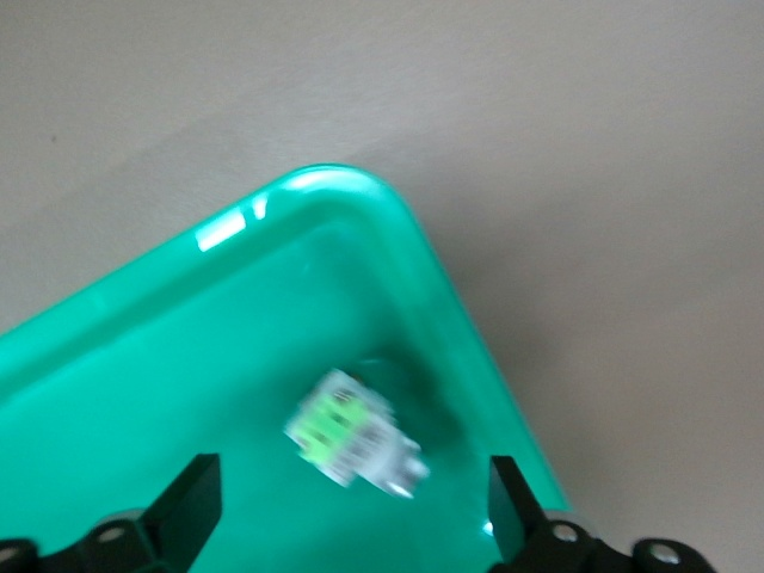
Using the gripper's own axes, the move from the fingertips to the green tray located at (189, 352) is 0.085 meters to the left, 0.027 meters up and 0.061 meters forward.
